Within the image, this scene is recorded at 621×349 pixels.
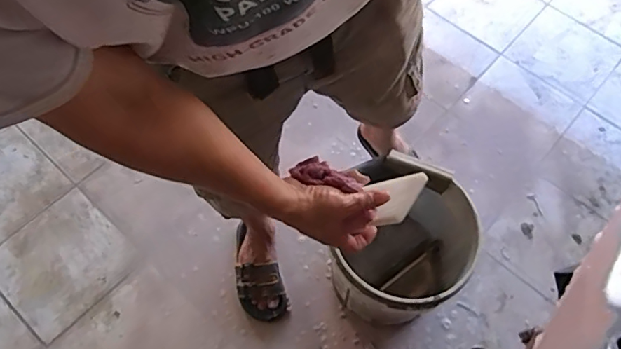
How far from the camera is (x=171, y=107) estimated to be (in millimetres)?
450

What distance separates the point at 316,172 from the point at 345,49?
16.5 centimetres

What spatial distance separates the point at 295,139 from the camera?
4.673 feet

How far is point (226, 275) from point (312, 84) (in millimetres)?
690

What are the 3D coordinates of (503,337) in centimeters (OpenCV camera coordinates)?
(46.3, 39.1, 122.4)

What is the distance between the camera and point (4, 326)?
1190 millimetres

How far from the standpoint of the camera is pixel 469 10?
1.677 meters

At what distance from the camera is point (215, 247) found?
4.242 feet

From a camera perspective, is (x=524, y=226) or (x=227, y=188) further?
(x=524, y=226)

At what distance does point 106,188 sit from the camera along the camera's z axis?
4.418 ft

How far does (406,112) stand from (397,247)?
407 millimetres

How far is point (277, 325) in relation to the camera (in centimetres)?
121.0

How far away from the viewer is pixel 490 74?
1.574 m

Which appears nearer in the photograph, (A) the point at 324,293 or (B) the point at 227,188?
(B) the point at 227,188

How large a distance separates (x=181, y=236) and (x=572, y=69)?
1.279 meters

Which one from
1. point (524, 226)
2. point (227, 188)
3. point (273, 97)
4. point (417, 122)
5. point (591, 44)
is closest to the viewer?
point (227, 188)

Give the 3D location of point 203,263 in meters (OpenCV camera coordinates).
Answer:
(-0.263, 0.220, 1.258)

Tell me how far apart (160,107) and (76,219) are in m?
1.008

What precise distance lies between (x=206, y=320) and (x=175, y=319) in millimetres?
73

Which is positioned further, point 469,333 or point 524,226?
point 524,226

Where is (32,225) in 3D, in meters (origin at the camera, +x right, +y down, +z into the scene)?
(-0.710, 0.130, 1.305)

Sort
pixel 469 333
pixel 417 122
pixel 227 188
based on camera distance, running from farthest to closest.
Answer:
1. pixel 417 122
2. pixel 469 333
3. pixel 227 188

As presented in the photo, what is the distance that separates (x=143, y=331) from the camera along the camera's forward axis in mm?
1196
